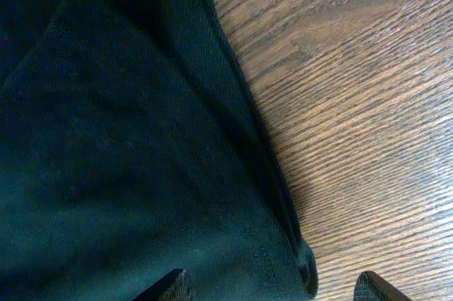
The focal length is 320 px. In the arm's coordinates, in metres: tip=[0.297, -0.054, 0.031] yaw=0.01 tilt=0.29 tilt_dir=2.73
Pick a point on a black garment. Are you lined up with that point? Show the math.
Black garment: at (123, 185)
Where the gripper would land: (297, 225)
Offset right in the image ≈ -0.083 m
Offset up in the image ≈ 0.010 m
Image right, in the arm's axes = (cos(yaw), sin(yaw)) = (cos(0.01), sin(0.01)) = (1.000, 0.010)
Image up, in the arm's axes = (-sin(yaw), cos(yaw)) = (-0.010, 1.000)
Move = offset right · image right + offset up · image up = -0.083 · (1.000, 0.010) + 0.010 · (-0.010, 1.000) = (-0.083, 0.009) m
Target = tip + move = (0.297, -0.054) + (-0.083, 0.009) = (0.214, -0.045) m
Length of the move = √((-0.083)² + 0.009²) = 0.083 m
Lined up (within 0.02 m)? 0.083 ≥ 0.02, so no
